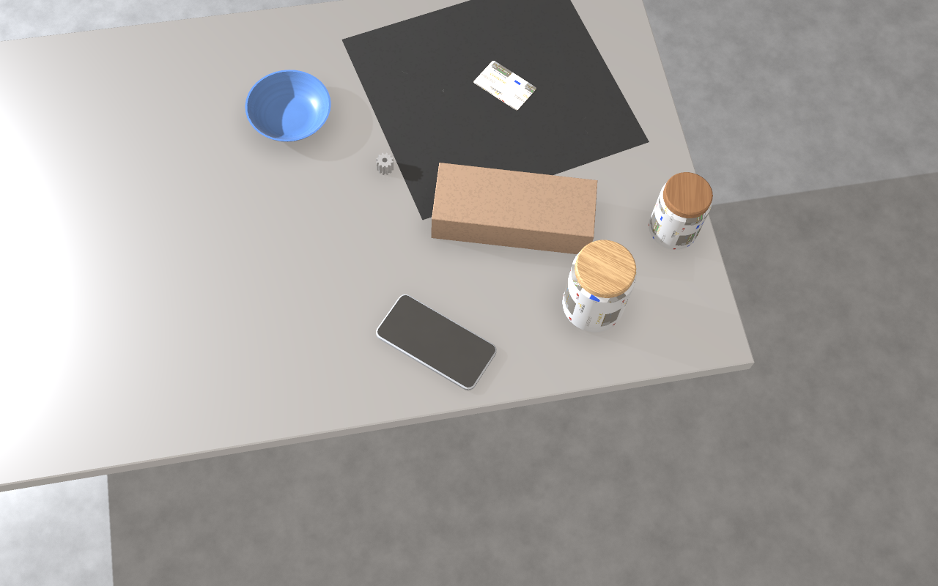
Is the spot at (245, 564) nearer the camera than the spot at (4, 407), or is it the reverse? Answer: The spot at (4, 407) sits closer.
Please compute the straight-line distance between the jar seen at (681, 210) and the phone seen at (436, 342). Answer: About 0.39 metres, straight-line.
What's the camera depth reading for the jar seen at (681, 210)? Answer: The camera is 1.56 metres from the jar seen at (681, 210).
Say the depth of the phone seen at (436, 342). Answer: Maybe 1.57 metres.
